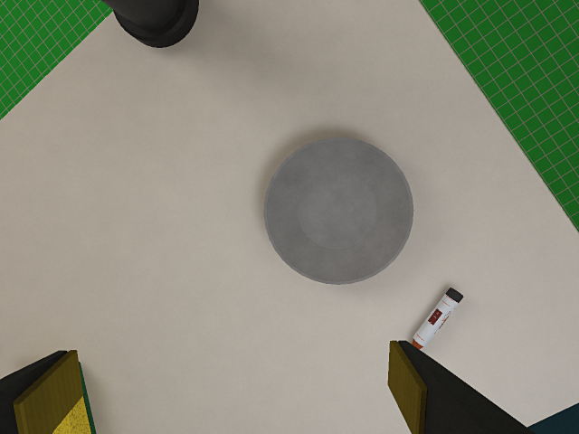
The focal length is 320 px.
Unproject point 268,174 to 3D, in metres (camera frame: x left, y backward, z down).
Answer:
(0.023, -0.351, -0.047)

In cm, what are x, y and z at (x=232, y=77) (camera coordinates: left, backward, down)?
(6.2, -34.4, -15.1)

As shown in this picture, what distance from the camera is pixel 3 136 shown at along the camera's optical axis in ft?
1.284

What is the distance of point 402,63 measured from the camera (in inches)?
12.56

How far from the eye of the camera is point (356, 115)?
1.085ft

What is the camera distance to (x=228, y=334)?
1.249 feet

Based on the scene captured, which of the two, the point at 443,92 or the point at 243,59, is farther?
the point at 243,59

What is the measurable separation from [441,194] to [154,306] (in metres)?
0.354

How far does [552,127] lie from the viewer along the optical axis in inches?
43.62

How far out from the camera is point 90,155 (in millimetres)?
378

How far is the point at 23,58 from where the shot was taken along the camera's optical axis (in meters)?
1.353

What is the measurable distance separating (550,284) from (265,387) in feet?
1.083

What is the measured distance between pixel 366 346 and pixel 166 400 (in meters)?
0.263

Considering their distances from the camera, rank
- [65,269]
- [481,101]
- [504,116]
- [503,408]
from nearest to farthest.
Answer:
1. [481,101]
2. [503,408]
3. [65,269]
4. [504,116]

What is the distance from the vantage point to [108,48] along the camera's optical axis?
359 millimetres

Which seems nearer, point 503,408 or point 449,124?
point 449,124

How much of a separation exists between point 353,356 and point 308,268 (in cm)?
12.0
